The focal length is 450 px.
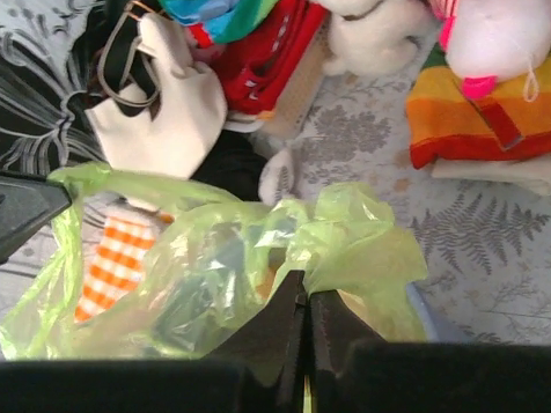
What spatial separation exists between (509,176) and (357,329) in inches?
17.11

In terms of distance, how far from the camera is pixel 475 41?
47.6 cm

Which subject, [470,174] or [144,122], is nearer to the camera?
[470,174]

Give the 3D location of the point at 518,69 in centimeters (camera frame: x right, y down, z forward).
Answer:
(26.2, -14.8, 47.1)

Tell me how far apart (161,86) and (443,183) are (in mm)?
467

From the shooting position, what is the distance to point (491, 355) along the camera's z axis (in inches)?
1.31

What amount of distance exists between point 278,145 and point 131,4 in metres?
0.304

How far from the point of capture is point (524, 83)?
1.561 feet

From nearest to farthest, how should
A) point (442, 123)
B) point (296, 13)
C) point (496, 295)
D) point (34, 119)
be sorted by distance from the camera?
point (496, 295) < point (442, 123) < point (296, 13) < point (34, 119)

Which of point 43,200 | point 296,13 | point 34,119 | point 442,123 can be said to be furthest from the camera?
point 34,119

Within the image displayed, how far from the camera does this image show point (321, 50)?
0.673 meters

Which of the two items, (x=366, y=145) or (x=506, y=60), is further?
(x=366, y=145)

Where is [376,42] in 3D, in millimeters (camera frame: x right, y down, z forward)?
(139, -225, 614)

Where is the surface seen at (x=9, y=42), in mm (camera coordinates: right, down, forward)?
(-407, -252, 722)

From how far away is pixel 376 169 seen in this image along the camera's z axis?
0.621 m

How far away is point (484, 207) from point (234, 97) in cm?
37.4

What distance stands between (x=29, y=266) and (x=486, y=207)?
0.722m

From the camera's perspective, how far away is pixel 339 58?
0.676 m

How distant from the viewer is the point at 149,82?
0.746m

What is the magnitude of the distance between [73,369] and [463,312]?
0.503 meters

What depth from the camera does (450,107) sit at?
52.0cm

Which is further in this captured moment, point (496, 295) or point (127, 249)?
point (127, 249)

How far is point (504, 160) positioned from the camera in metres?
0.466
